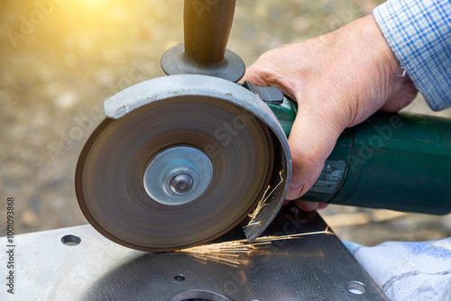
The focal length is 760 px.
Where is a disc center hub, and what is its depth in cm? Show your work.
Location: (178, 175)
Endpoints: (144, 187), (210, 162)
Apparent size = √((210 - 144)² + (187 - 162)²) = 71 px
Actual size ≈ 4.2 cm
Depth = focal length × actual size / apparent size = 760 × 4.2 / 71 = 45.0 cm
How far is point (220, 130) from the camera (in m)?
0.449
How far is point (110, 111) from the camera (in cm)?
40.9
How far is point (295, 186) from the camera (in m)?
0.496
